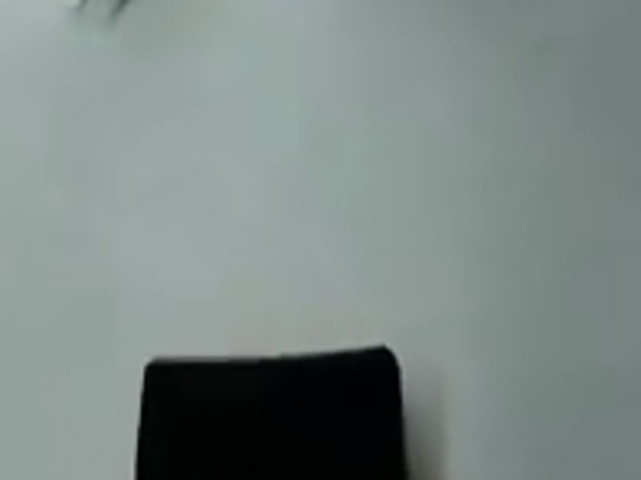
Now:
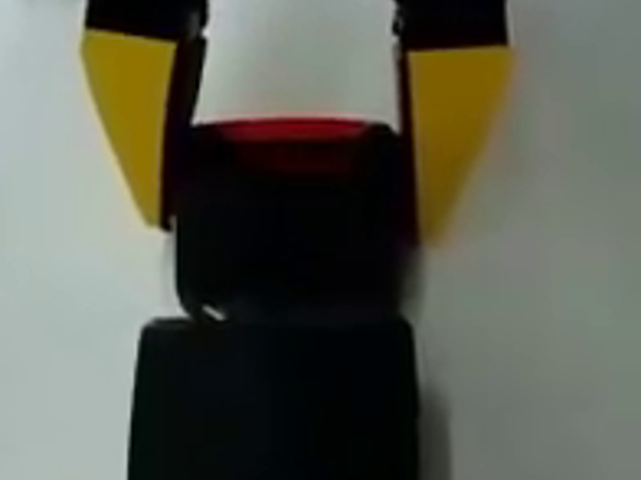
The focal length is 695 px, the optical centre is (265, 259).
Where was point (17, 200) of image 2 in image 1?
[59, 224]
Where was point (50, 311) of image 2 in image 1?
[87, 337]
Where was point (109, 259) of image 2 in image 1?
[146, 287]
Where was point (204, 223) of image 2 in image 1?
moved
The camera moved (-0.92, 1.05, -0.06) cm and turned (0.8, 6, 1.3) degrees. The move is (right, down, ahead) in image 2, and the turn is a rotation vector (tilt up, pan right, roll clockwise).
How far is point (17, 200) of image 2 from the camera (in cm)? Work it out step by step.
In image 1: (59, 224)
Lens distortion: too large to triangulate
Estimated depth ≈ 18.5 cm
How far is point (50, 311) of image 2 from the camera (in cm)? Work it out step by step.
In image 1: (87, 337)
Lens distortion: too large to triangulate
Estimated depth ≈ 16.5 cm
